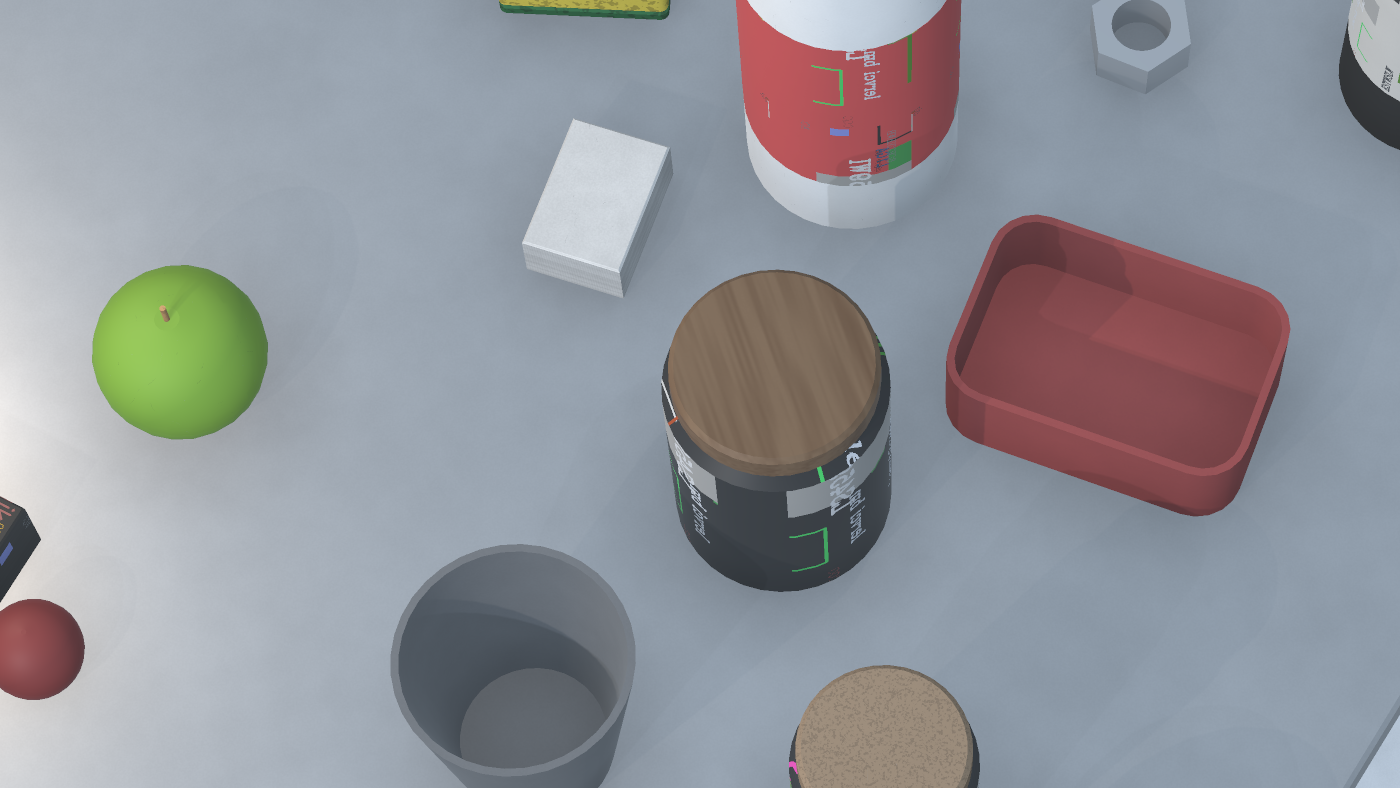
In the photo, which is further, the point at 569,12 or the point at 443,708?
the point at 569,12

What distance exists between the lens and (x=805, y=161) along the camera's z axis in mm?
1627

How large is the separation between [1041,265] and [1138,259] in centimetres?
5.3

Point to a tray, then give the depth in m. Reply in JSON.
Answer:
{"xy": [1115, 364], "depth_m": 1.642}

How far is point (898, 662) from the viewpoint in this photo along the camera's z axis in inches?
62.93

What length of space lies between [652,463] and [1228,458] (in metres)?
0.23

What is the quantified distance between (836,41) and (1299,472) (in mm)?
268

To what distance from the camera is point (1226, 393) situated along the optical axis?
1634 mm

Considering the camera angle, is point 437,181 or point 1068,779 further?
point 437,181

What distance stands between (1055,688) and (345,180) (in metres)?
0.37

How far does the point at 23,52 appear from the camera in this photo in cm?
172.6

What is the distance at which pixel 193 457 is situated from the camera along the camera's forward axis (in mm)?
1647

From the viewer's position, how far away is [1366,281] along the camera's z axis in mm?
1654

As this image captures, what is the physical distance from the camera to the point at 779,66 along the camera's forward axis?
61.54 inches

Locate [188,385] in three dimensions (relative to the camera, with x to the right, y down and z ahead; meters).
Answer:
(-0.202, -0.003, 1.600)

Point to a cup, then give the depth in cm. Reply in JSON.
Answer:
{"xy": [516, 668], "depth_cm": 159.9}

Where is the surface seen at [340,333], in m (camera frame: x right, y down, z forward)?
(-0.148, -0.025, 1.666)

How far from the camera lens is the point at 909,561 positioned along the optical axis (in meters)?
1.61
